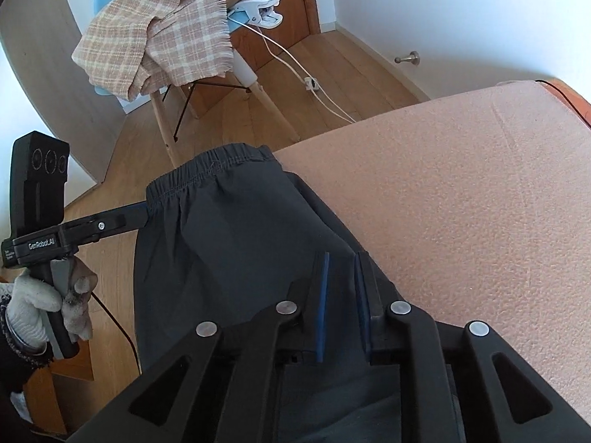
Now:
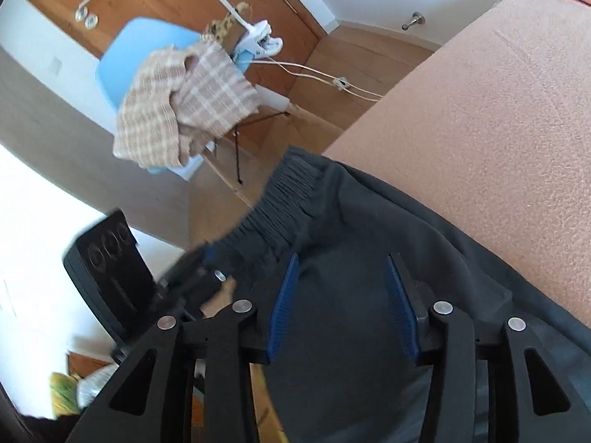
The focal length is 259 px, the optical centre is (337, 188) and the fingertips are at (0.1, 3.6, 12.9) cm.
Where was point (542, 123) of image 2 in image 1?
[508, 215]
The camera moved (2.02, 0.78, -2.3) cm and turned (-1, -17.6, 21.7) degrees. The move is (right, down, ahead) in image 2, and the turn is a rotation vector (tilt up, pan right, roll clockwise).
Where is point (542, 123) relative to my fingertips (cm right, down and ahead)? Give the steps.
In image 1: (508, 215)
Lens distortion: too large to triangulate
Depth ≈ 14.2 cm
Right of the camera ≈ 15.2 cm
Down from the camera ≈ -4.8 cm
From the fingertips = (right, down, depth) − fingertips = (15.2, -4.8, 14.2) − (0.1, 3.6, 12.9) = (15.1, -8.4, 1.3) cm
Between the fingers? no
